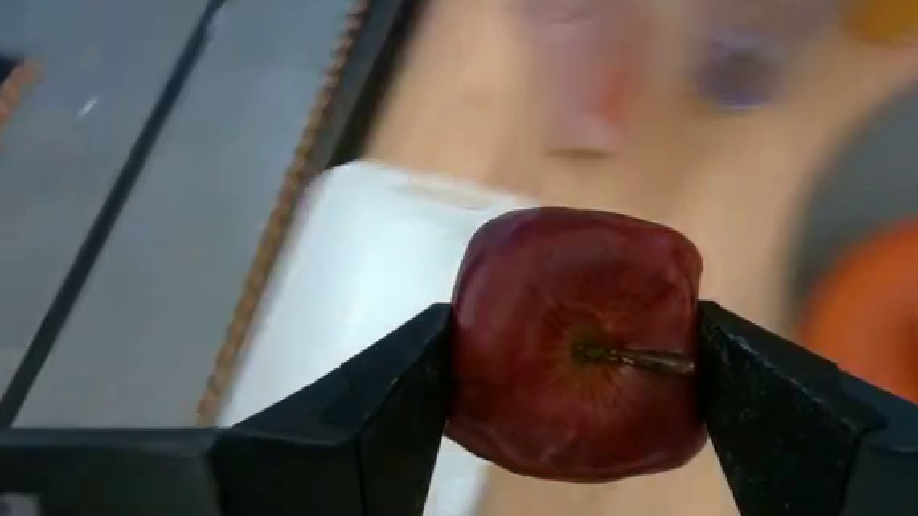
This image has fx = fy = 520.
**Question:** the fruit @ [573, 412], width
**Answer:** It's about 44mm across.

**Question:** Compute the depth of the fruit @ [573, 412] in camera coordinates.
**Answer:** It's about 90mm away.

